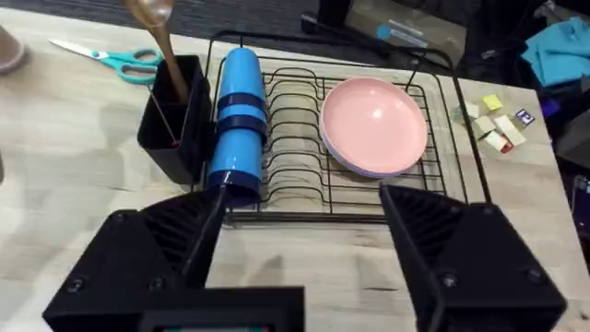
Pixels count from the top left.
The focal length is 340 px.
Prompt: Quick check: how far is pixel (400, 136) from the blue cylinder at (234, 120) (mm)?
Response: 277

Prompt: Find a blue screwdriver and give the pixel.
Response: Not visible

